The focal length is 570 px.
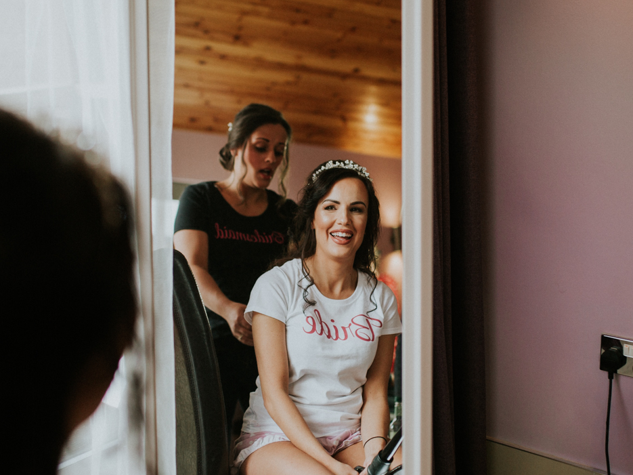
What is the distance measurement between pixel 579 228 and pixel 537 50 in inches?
21.3

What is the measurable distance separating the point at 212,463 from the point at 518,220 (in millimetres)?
1169

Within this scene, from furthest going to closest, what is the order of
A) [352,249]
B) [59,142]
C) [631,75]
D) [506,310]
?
1. [506,310]
2. [631,75]
3. [352,249]
4. [59,142]

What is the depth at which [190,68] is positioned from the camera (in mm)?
1387

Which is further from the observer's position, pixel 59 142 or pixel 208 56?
pixel 208 56

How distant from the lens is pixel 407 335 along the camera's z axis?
101 centimetres

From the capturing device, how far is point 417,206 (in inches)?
39.9

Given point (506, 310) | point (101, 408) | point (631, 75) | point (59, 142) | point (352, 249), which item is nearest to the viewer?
point (59, 142)

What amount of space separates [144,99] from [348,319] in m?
0.58

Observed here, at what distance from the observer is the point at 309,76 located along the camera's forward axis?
5.84 feet

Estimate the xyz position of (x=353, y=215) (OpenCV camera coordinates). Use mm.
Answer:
(78, -46, 1202)

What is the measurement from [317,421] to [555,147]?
107cm

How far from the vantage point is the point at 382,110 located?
1532 mm

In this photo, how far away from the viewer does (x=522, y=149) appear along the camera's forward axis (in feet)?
5.68

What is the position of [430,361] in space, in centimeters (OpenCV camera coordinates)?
(21, 23, 102)

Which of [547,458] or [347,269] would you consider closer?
[347,269]

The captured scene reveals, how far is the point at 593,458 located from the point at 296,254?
108 cm

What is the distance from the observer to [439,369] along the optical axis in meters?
1.50

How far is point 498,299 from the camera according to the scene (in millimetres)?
1792

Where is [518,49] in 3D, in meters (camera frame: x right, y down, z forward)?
(0.61, -0.56, 1.73)

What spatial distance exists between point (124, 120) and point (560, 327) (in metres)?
1.32

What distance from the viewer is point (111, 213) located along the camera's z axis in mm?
528
